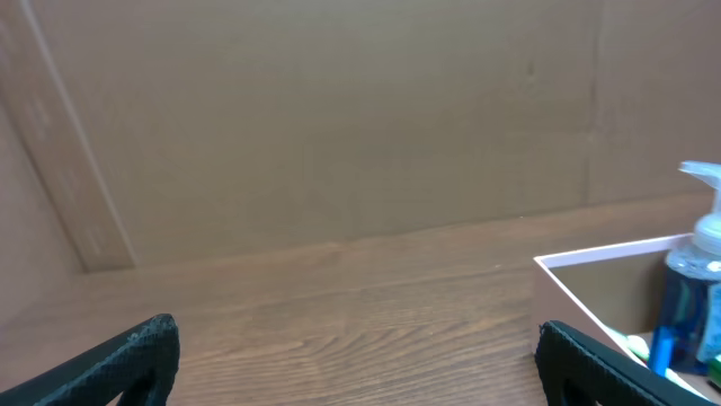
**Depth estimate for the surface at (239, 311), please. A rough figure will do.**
That's 49 centimeters.

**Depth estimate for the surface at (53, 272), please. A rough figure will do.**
That's 62 centimeters.

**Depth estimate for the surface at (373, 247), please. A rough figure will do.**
That's 60 centimeters.

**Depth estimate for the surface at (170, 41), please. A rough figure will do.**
That's 52 centimeters.

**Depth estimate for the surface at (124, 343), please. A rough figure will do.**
That's 7 centimeters.

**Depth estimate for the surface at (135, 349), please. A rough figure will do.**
That's 8 centimeters.

